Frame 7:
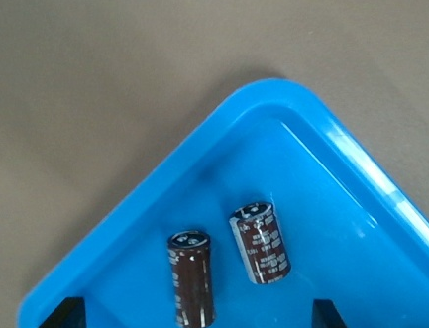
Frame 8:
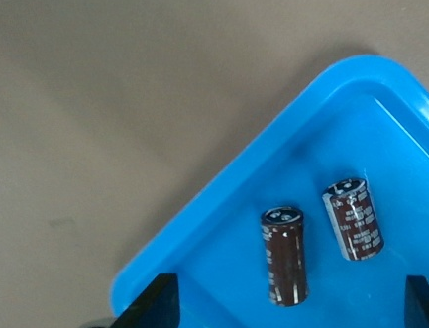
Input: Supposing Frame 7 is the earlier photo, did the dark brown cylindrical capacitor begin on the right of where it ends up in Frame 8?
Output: No
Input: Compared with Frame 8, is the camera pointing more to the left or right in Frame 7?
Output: Right
